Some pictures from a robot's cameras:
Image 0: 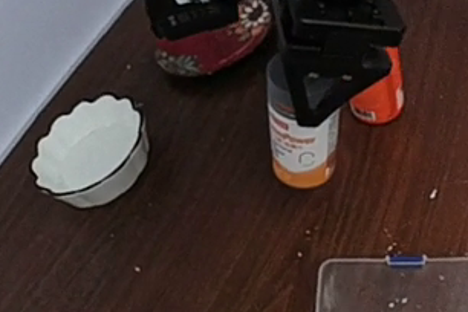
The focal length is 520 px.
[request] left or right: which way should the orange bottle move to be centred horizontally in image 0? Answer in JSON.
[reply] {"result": "left"}
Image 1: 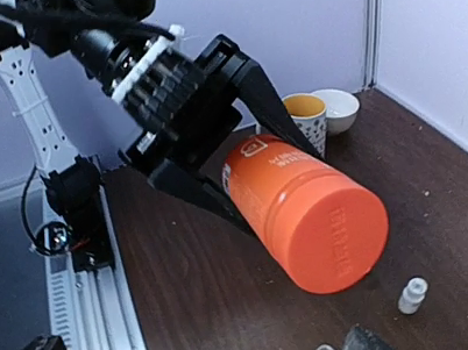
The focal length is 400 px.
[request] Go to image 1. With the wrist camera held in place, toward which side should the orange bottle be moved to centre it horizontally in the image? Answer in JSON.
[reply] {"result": "left"}
